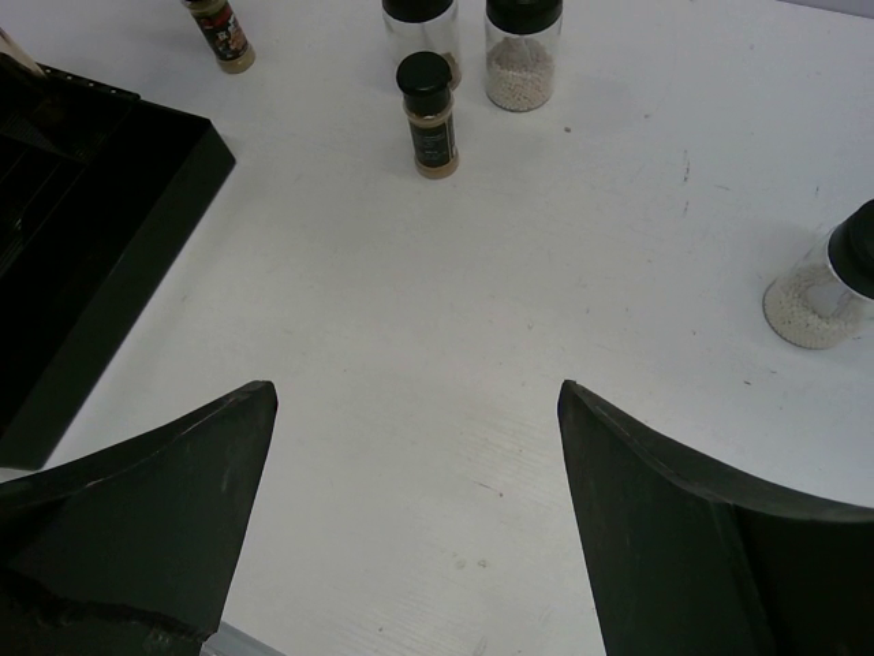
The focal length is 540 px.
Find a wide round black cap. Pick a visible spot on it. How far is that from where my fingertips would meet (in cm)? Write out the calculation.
Where the fingertips would meet: pixel (414, 395), depth ≈ 14.9 cm
Wide round black cap: pixel (424, 74), depth ≈ 39.1 cm
Ahead = object depth - fingertip depth = 39.1 - 14.9 = 24.2 cm
Right of the fingertips ≈ -0.4 cm
Down from the fingertips ≈ -20.9 cm
Total distance = √(ahead² + right² + down²) = √(24.2² + (-0.4)² + (-20.9)²) = 32.0 cm
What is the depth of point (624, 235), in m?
0.447
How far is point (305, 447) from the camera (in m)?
0.409
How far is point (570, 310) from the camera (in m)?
0.429
